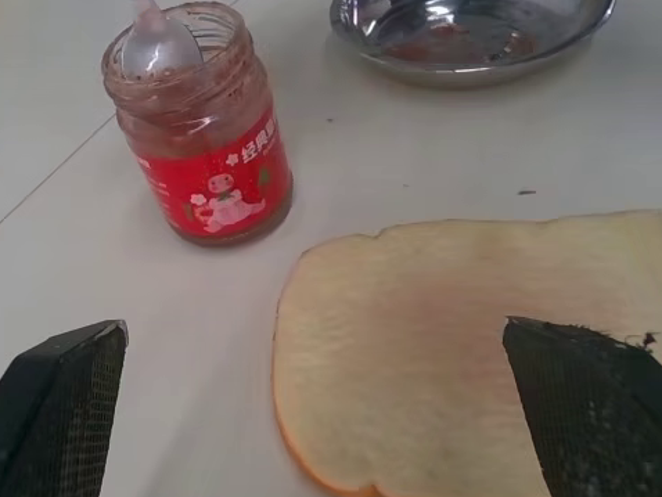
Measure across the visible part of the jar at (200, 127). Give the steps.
True size ≈ 5.5 cm
Endpoints: (135, 155), (271, 98)
Size in the image = √((271 − 135)² + (155 − 98)²) = 147 px
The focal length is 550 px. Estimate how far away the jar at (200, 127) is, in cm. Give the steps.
Distance from the camera = focal length × true size ÷ size in the image = 550 × 5.5 ÷ 147 = 20.6 cm
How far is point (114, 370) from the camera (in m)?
0.10
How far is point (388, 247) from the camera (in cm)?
20.4
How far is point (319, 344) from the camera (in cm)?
18.4
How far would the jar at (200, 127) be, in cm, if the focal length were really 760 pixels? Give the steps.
Distance from the camera = focal length × true size ÷ size in the image = 760 × 5.5 ÷ 147 = 28.4 cm
